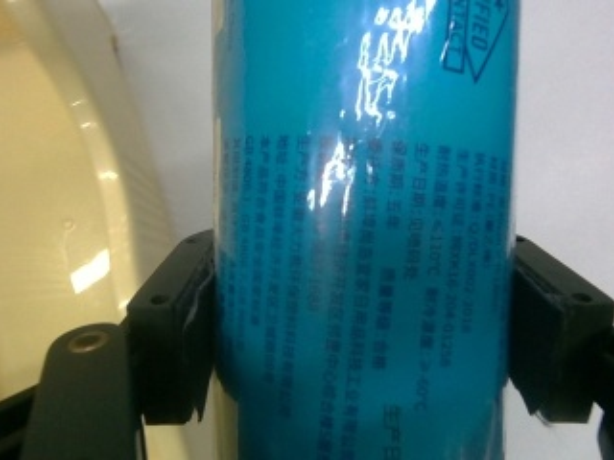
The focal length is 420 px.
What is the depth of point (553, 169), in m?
0.343
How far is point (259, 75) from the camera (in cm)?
6.5
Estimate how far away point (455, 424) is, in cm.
6.6
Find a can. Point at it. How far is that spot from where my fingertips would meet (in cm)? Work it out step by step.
Where the fingertips would meet: pixel (346, 257), depth: about 11.4 cm
Can: pixel (365, 230), depth: about 6.3 cm
Forward = object depth - fingertip depth = 6.3 - 11.4 = -5.1 cm
Right of the fingertips: about -0.1 cm
Down from the fingertips: about -0.7 cm
Straight-line distance = sqrt(forward^2 + right^2 + down^2) = sqrt((-5.1)^2 + (-0.1)^2 + (-0.7)^2) = 5.1 cm
